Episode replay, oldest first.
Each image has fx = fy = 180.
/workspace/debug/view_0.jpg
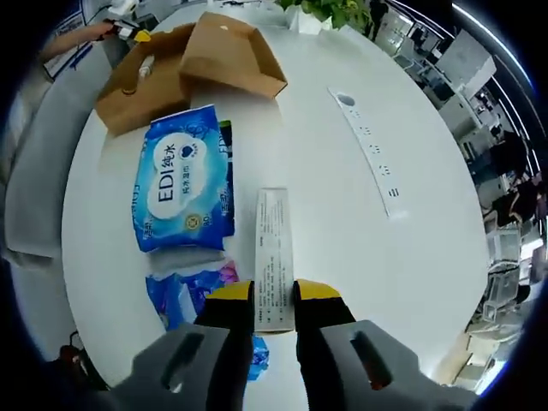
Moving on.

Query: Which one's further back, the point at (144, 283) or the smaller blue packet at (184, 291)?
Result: point at (144, 283)
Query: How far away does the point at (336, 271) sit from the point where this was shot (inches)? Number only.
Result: 8.0
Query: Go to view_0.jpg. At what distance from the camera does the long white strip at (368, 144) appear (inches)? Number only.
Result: 10.9
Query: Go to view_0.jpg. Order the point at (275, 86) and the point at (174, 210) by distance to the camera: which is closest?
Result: point at (174, 210)
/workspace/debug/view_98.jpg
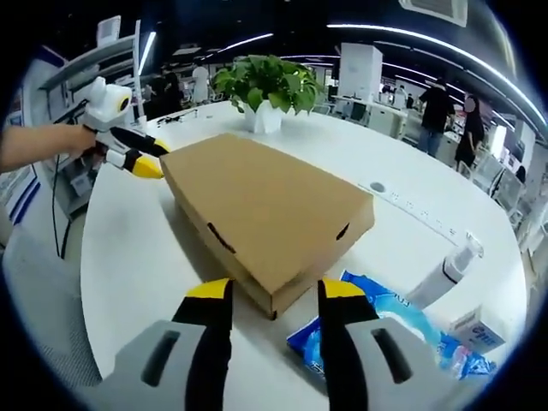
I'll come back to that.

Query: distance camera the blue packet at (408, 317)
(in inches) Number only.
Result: 4.5
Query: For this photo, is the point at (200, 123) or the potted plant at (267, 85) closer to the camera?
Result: potted plant at (267, 85)
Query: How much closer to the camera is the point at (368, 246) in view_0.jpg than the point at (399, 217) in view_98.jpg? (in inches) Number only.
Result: 2.5
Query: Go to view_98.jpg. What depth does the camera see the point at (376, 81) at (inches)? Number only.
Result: 145.6
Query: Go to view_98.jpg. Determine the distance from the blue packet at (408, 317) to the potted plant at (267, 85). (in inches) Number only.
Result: 24.6
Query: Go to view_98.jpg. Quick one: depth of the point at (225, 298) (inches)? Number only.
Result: 3.3
